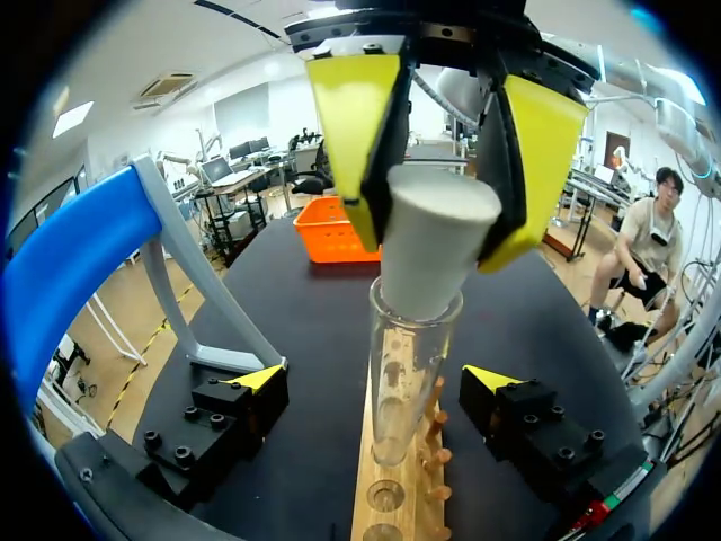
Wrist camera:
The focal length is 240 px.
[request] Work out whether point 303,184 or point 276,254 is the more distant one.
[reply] point 303,184
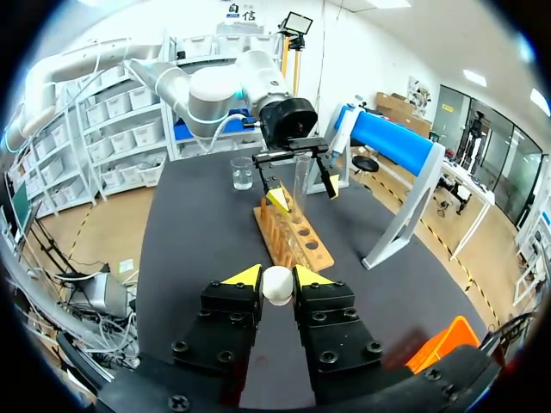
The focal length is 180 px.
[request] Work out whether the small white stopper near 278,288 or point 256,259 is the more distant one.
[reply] point 256,259
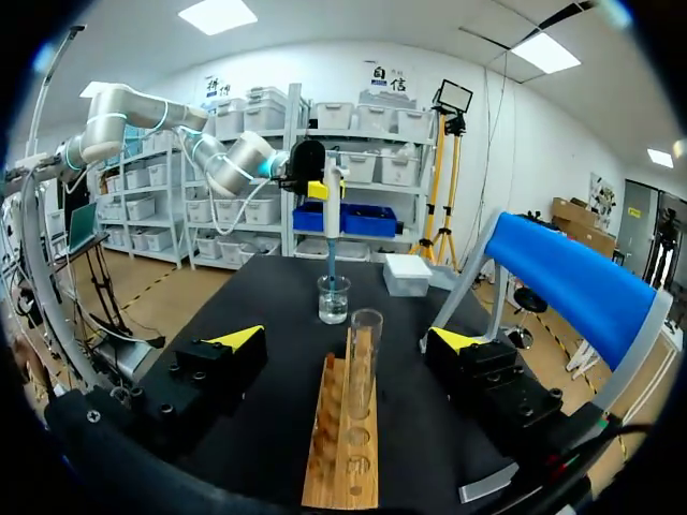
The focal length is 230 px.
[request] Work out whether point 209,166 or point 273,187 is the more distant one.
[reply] point 273,187
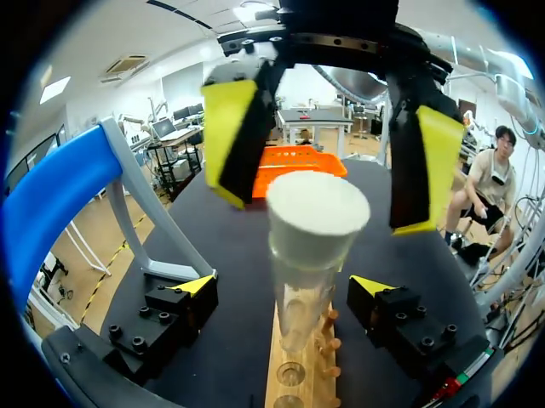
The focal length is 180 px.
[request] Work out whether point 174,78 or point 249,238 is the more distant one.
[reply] point 174,78
